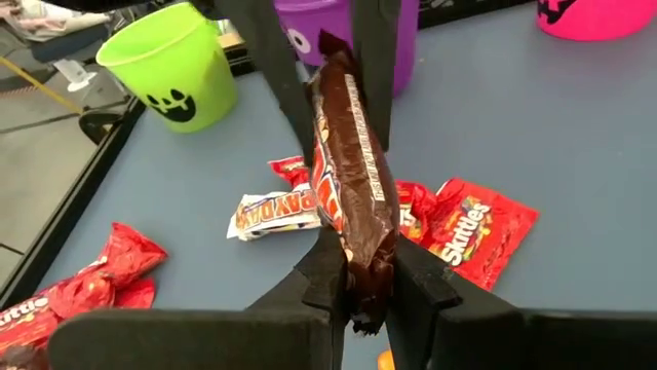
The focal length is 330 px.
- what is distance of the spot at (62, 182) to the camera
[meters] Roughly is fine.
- 2.11 meters.
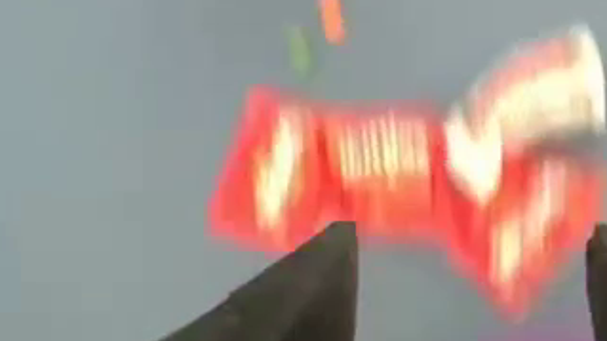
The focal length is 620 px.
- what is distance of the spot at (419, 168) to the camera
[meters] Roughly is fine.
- 0.35 meters.
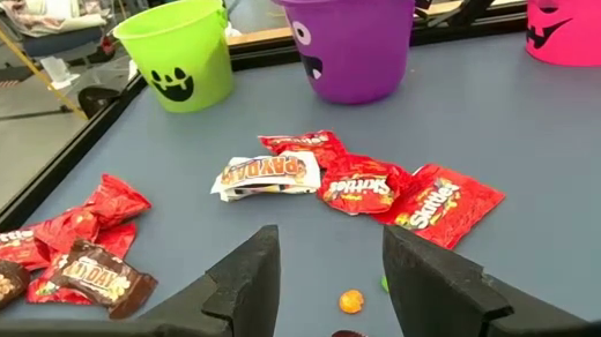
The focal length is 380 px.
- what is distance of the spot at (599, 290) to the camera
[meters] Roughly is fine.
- 0.22 meters.
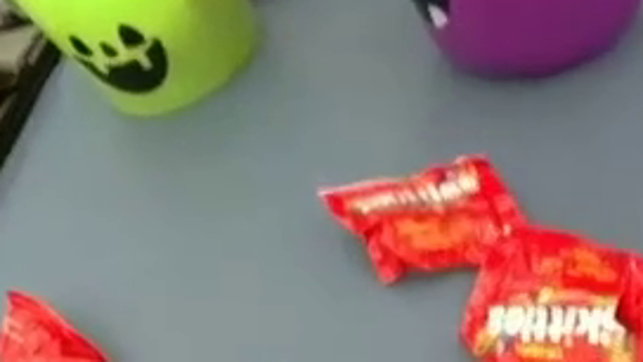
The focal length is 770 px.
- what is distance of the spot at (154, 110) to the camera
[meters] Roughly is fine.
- 0.50 meters.
